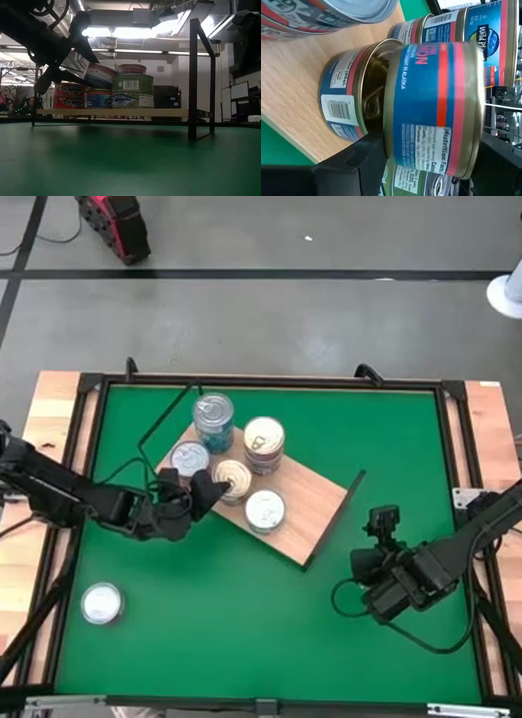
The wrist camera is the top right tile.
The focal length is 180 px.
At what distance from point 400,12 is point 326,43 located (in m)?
0.128

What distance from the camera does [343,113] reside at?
0.383 ft

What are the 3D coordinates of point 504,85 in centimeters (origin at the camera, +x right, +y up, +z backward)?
(10.7, 1.2, -15.9)

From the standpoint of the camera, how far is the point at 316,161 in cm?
13.0

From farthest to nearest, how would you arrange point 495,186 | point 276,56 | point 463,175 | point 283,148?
point 283,148, point 276,56, point 463,175, point 495,186

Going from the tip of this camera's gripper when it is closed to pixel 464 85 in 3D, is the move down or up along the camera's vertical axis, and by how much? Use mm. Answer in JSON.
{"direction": "up", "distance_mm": 26}

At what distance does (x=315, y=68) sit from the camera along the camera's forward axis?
0.125 meters

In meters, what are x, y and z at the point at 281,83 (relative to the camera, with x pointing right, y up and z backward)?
(-0.064, 0.008, -0.107)

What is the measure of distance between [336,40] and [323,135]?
0.072m

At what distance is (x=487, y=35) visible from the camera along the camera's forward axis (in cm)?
14.7

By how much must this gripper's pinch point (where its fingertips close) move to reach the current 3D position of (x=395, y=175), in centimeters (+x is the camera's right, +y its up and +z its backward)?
(-1.4, -5.2, -5.5)

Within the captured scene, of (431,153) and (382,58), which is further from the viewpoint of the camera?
(382,58)

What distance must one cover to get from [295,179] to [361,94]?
71mm

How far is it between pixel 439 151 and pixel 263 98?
0.097m

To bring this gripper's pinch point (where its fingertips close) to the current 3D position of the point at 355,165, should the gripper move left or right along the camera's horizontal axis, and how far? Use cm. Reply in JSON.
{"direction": "left", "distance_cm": 3.0}

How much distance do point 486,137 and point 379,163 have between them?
0.053m

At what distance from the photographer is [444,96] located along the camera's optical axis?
0.239 feet

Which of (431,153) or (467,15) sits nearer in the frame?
(431,153)

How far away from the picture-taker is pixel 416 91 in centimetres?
7.6

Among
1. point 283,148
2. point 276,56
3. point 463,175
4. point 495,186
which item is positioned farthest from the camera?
point 283,148

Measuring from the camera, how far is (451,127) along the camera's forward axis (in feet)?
0.241

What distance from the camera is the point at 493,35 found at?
0.146 metres

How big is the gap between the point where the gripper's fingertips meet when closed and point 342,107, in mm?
51

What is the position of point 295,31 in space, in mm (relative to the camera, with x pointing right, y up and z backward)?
(-43, 30, -82)

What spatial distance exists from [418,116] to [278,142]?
0.392 feet

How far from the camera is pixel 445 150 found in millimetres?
77

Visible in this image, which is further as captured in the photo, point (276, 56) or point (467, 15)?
point (467, 15)
